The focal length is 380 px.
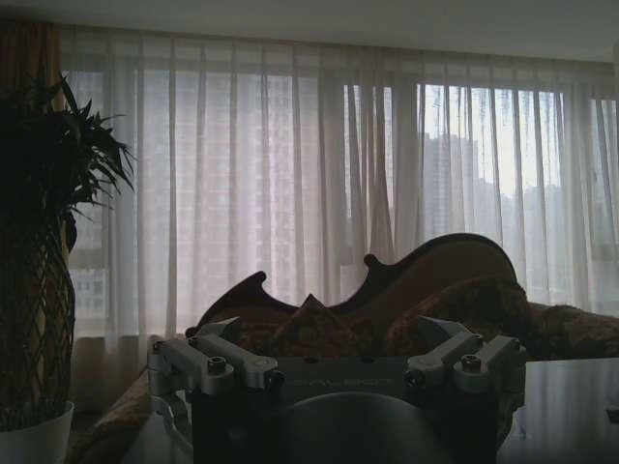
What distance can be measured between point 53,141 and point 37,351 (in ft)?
2.823

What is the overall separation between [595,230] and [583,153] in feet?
1.882

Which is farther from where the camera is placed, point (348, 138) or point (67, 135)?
point (348, 138)

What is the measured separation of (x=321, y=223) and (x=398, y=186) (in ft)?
1.949

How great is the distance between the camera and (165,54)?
92.59 inches

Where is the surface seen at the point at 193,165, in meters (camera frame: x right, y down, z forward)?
(-0.719, -0.432, 2.351)

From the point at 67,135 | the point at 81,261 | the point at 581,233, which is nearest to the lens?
the point at 67,135

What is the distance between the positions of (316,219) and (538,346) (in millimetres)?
1388

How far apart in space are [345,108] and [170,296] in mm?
1635

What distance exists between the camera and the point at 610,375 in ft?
1.964

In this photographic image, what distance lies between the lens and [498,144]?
266.6 centimetres

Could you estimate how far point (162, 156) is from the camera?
232.7 cm

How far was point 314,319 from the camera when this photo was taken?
1.534m

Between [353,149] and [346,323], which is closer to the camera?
[346,323]

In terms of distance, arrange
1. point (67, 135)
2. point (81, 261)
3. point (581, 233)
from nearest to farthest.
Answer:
point (67, 135)
point (81, 261)
point (581, 233)

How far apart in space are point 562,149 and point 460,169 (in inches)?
31.94

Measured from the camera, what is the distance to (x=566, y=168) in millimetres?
2733

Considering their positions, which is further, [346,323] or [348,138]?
[348,138]

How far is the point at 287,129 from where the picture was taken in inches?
96.37

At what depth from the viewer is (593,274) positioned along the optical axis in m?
2.727

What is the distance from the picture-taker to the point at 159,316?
2.288m

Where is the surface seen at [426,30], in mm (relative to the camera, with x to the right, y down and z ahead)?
(673, -1188, 2185)

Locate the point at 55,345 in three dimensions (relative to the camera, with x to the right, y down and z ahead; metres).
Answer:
(-1.055, 0.458, 1.561)
